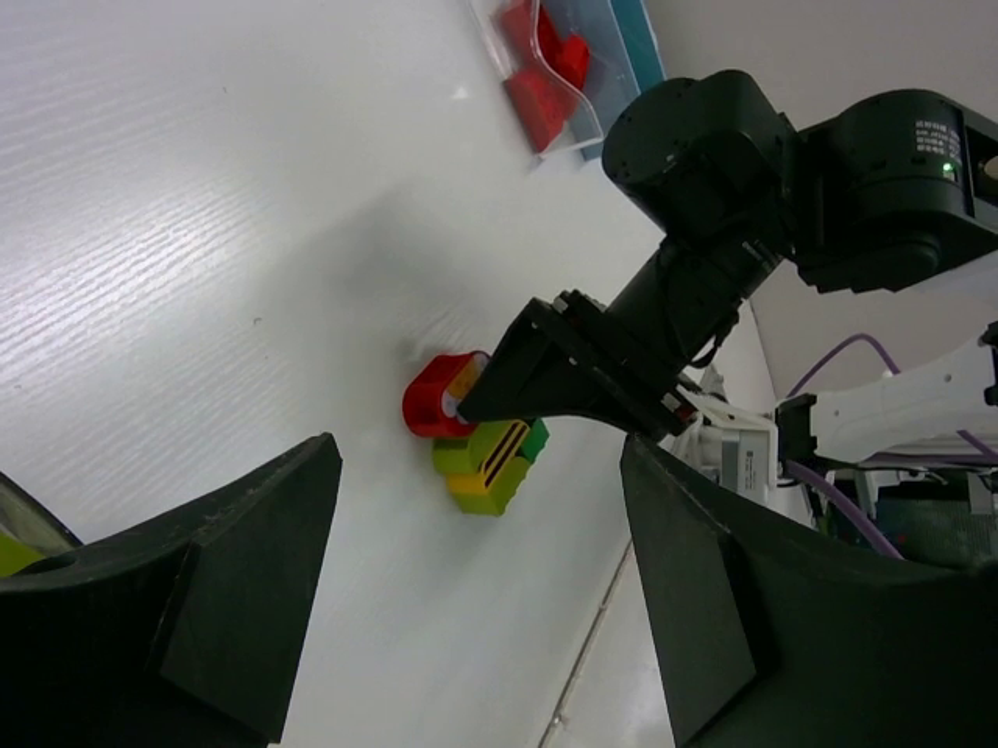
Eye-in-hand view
The green brick at (538, 435) sits 286 mm from the gripper's fingertips.
